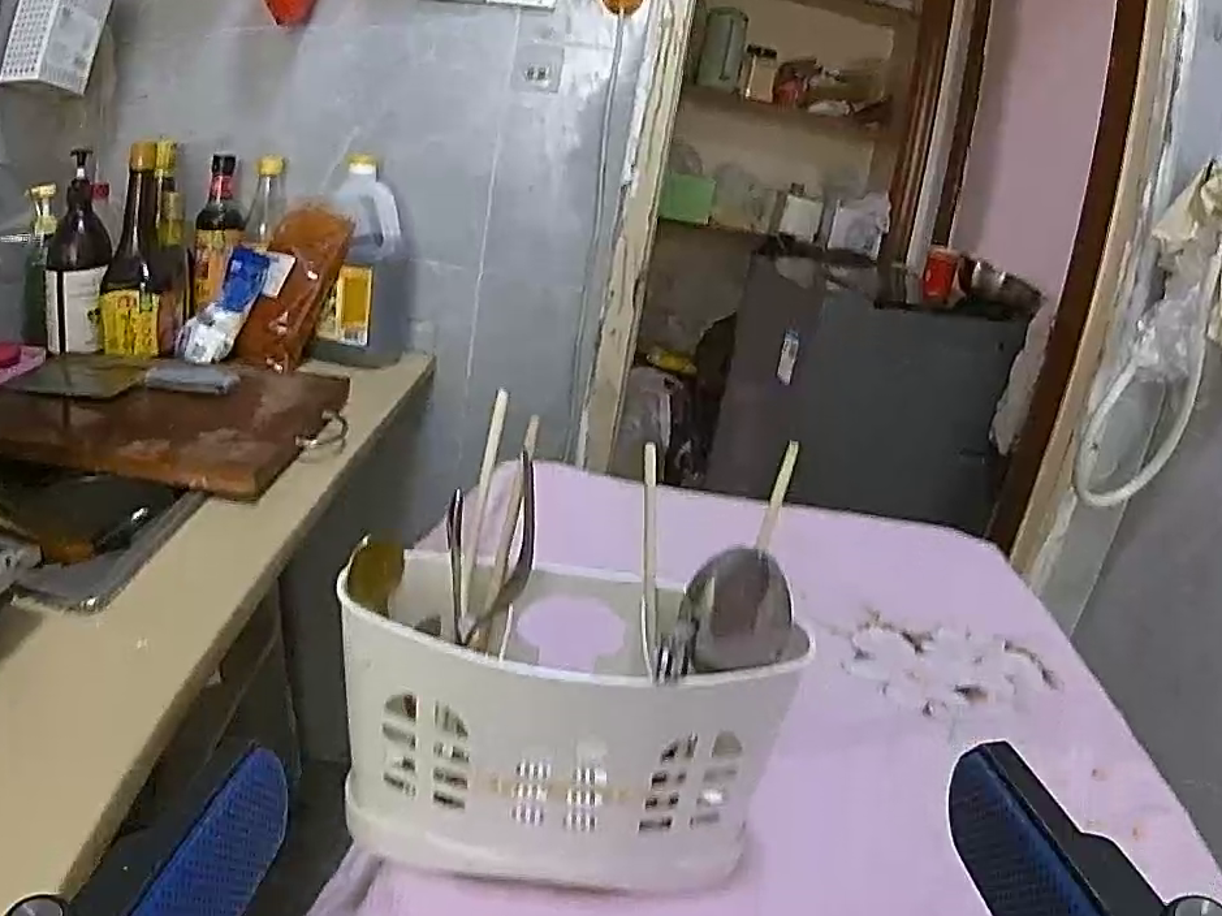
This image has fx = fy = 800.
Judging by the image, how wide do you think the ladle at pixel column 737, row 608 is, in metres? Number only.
0.044
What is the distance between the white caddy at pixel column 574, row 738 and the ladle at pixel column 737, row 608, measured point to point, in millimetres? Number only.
77
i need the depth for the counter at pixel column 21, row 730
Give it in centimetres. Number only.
31.9
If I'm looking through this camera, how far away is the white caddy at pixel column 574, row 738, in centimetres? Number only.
28.9
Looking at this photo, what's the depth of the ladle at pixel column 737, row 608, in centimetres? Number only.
29.4
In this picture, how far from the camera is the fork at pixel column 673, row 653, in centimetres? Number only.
29.2
